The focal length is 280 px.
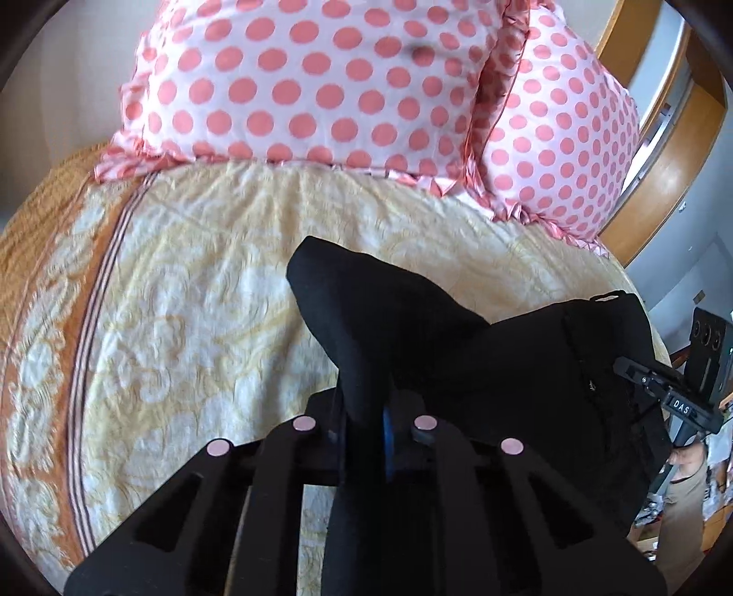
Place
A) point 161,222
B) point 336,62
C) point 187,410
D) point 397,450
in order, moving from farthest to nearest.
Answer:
point 336,62, point 161,222, point 187,410, point 397,450

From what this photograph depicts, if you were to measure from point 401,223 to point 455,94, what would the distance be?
19.3 cm

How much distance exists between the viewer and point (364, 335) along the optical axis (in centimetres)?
12.1

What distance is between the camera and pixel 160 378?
12.2 cm

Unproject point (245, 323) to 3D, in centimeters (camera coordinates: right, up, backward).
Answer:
(-7.3, -1.4, -16.0)

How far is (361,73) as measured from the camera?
0.220m

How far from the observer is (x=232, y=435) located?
119 mm

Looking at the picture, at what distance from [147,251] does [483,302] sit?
0.282 meters

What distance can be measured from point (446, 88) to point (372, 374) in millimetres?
330

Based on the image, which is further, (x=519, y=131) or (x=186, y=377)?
(x=519, y=131)

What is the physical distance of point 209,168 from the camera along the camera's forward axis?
0.788ft

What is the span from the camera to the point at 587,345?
0.201 metres

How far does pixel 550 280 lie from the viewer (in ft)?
0.993

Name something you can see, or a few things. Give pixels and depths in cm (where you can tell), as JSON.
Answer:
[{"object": "black pants", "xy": [481, 367]}, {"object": "bed", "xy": [206, 275], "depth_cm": 16.9}]

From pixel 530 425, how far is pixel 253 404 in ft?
0.541

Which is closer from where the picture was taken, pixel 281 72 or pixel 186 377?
pixel 186 377

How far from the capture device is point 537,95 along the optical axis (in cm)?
27.4

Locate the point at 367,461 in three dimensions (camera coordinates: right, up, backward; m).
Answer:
(0.001, -0.055, -0.084)
